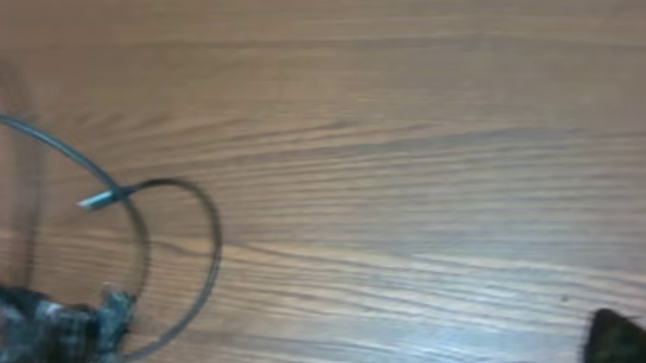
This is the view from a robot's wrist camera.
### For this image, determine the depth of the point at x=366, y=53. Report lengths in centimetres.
52.6 cm.

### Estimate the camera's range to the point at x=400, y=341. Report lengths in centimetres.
41.5 cm.

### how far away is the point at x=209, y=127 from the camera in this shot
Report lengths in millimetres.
526 mm.

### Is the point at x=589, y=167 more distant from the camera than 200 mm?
Yes.

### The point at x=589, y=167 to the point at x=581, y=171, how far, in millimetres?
8 mm.

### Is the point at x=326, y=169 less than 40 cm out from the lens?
No.

